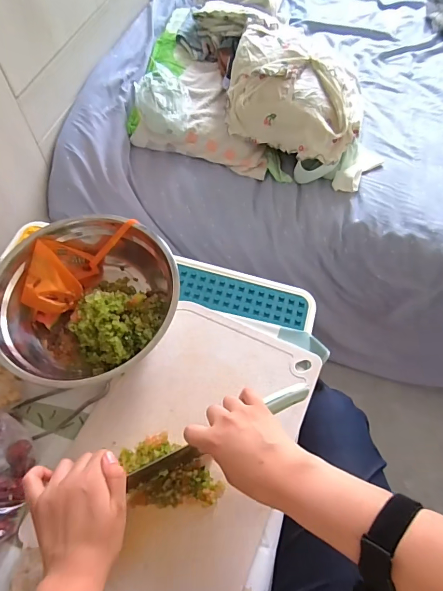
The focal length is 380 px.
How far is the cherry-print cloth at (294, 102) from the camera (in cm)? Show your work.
Edges: (296, 29), (297, 158)
True span: about 25.9 cm
Apparent span = sqrt((297 - 296)^2 + (158 - 29)^2) = 129 px
Depth = focal length * true span / apparent span = 380 * 25.9 / 129 = 76.3 cm
